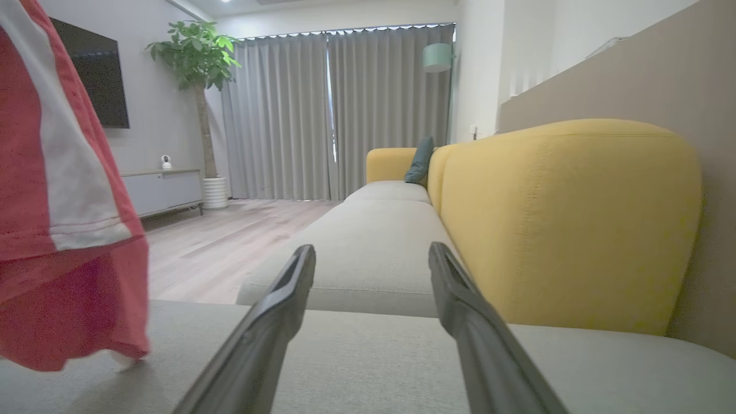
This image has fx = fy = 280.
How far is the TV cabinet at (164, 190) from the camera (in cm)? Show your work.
Actual size ≈ 36.3 cm
Opposite edges: (160, 170), (168, 210)
Apparent size = sqrt((168 - 160)^2 + (210 - 170)^2) = 41 px
Distance = focal length * actual size / apparent size = 280 * 36.3 / 41 = 247.9 cm
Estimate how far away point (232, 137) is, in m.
3.935
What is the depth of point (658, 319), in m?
0.483
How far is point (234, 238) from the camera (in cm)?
220.2
